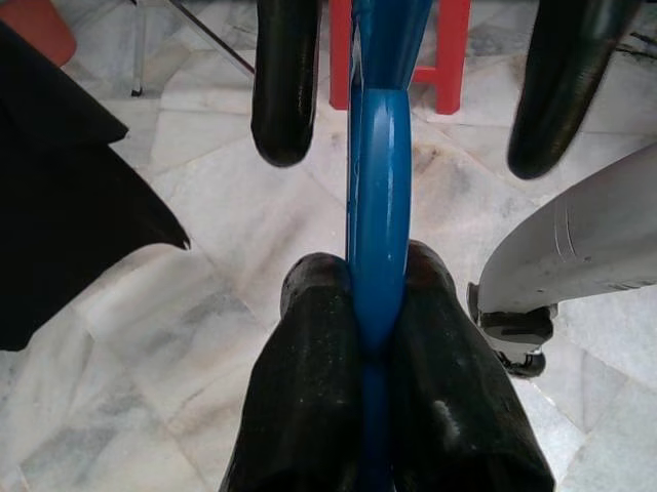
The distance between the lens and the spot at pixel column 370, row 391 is 7 centimeters.
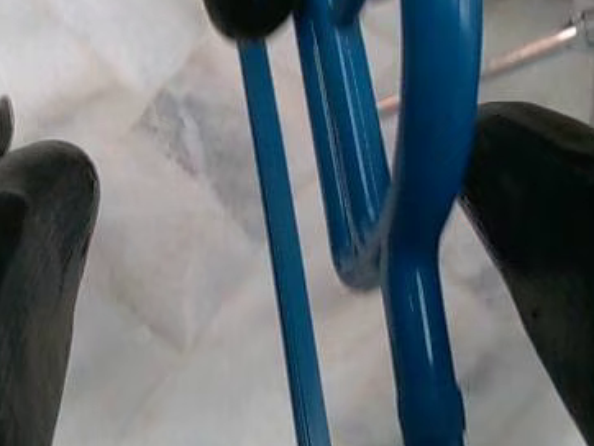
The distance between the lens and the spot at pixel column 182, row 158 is 90 centimeters.
